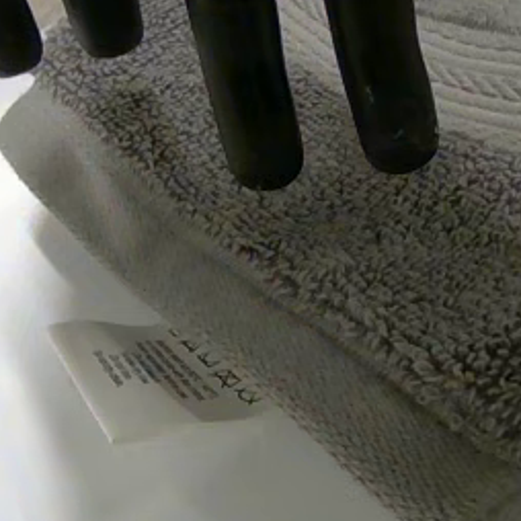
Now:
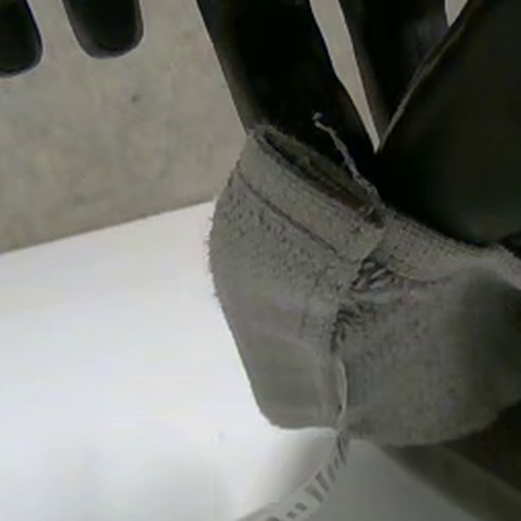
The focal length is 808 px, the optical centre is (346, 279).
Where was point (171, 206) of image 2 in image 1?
out of view
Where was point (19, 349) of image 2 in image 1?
out of view
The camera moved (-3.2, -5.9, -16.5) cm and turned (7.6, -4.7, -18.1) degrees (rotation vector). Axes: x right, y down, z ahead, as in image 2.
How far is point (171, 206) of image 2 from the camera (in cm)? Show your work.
In image 1: out of view, so can't triangulate
Depth: about 71.8 cm
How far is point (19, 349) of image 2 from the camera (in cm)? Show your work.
In image 1: out of view, so can't triangulate
Depth: about 49.3 cm
